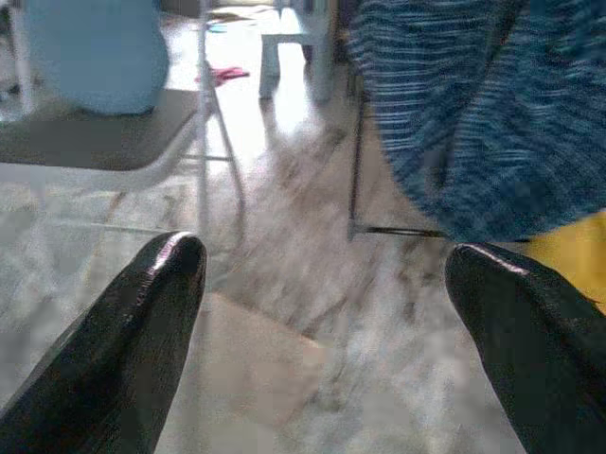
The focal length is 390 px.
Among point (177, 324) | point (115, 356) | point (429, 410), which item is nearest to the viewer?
point (115, 356)

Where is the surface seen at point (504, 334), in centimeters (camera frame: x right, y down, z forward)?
(4.0, 2.2, 7.6)

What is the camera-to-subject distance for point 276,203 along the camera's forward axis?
106.4 cm

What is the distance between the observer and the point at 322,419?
0.696 meters

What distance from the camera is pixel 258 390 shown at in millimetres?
731

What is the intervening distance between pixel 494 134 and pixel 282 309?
570 mm

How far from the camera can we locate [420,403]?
2.344ft

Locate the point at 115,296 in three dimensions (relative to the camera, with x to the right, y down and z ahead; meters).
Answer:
(-0.033, 0.013, 0.067)

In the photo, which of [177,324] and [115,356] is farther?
[177,324]

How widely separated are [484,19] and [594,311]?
1.371 ft

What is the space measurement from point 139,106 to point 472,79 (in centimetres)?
60.0

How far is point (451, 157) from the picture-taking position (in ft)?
1.508

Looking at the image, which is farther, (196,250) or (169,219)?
(169,219)

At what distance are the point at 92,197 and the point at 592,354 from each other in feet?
3.915

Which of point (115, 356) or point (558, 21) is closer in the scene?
point (115, 356)

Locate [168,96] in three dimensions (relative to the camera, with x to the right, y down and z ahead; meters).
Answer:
(-0.284, -0.267, 0.786)

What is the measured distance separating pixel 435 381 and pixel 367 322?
0.176m

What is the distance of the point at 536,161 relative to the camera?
0.436 m

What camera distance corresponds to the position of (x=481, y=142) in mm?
440

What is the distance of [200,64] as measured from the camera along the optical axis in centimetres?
70.3

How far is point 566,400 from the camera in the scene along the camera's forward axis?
6.0 cm

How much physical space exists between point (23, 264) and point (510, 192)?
1038mm

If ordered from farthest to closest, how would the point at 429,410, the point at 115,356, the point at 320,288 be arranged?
the point at 320,288 → the point at 429,410 → the point at 115,356
